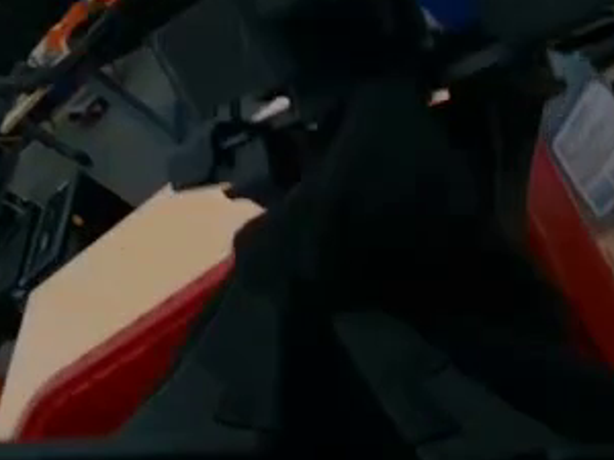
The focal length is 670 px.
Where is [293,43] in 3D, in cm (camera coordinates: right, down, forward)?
(-0.4, -5.5, 19.2)

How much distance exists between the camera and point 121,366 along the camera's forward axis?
477mm

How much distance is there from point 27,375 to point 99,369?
700mm

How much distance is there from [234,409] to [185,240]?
928 millimetres

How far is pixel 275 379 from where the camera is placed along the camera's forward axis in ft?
0.232

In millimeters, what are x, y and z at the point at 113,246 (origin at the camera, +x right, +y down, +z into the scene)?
(-339, 28, 1138)

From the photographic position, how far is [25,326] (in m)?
1.220

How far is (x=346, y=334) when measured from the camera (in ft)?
0.275

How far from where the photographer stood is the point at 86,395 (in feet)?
1.634

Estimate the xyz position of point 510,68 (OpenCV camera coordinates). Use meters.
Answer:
(0.060, -0.048, 0.199)

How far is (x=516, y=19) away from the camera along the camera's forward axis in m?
0.191

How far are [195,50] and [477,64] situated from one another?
0.084 meters

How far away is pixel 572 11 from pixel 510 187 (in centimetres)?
5.7

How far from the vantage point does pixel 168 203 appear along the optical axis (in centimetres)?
108.1

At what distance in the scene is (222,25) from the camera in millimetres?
192

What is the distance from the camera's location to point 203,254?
921mm
